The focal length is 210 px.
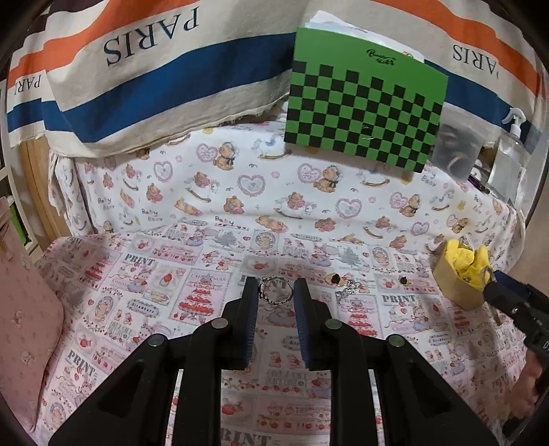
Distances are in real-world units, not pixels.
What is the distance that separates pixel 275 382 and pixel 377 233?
0.250 meters

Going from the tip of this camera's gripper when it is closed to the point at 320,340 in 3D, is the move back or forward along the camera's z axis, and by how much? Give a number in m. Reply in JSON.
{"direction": "back", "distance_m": 0.062}

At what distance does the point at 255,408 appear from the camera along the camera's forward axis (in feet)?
0.406

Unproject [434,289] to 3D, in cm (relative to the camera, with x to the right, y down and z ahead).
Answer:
(24.4, 9.1, 24.1)

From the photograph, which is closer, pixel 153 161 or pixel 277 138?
pixel 277 138

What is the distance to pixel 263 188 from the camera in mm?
269

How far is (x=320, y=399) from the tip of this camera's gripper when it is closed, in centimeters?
11.5

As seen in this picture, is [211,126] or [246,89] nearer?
[246,89]

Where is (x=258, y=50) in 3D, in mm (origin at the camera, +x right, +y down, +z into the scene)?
(-18, -213, 184)

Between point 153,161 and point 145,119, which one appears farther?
point 153,161

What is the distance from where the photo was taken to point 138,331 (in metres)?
0.164

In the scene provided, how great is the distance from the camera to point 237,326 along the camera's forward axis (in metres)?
0.076

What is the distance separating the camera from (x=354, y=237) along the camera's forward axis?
12.19 inches

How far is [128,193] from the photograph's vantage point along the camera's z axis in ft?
0.974

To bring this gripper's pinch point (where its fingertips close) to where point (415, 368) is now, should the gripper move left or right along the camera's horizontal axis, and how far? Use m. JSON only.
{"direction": "right", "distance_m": 0.047}

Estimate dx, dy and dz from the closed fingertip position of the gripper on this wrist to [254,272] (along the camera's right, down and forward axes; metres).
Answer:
(-0.022, 0.016, 0.112)

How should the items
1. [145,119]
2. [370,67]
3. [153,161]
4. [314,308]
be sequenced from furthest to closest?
[153,161]
[145,119]
[370,67]
[314,308]

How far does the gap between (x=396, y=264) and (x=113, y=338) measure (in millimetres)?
380

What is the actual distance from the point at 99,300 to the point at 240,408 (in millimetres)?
206

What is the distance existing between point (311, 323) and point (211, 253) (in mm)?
210

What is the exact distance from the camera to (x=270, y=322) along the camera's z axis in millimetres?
192

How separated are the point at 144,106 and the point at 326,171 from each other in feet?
0.796

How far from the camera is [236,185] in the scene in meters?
0.272

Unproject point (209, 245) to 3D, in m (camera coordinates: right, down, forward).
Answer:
(-0.086, 0.022, 0.277)

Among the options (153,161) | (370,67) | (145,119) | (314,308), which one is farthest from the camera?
(153,161)

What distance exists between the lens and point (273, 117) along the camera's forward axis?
11.33 inches

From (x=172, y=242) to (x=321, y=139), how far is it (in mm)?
238
